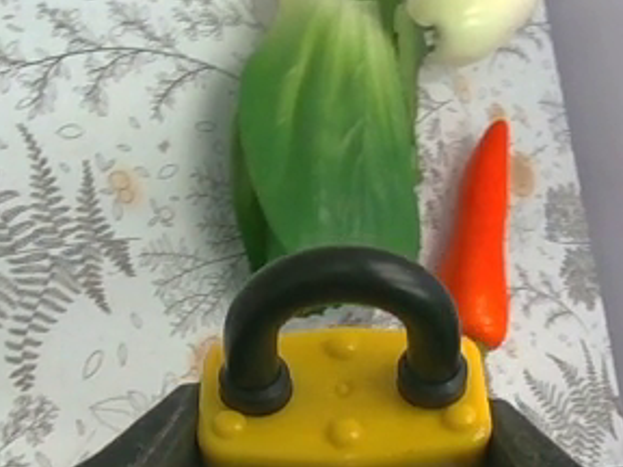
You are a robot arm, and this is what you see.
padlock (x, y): (345, 437)
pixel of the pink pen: Pink pen not found
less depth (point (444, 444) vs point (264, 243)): point (444, 444)
